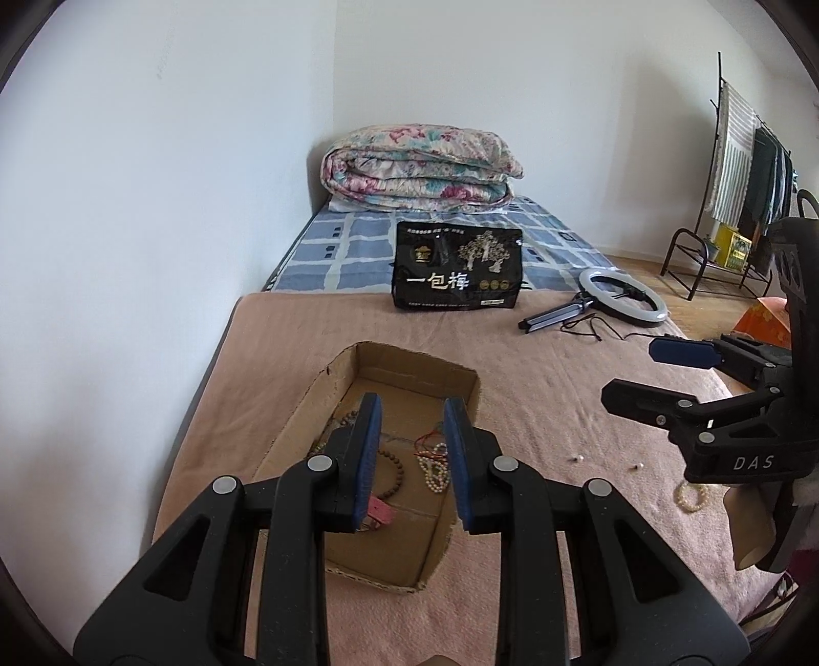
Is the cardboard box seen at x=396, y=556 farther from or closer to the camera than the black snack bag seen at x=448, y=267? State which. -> Closer
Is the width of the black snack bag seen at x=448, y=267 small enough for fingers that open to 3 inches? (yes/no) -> No
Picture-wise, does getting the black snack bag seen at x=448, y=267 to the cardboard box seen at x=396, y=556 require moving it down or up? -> Down
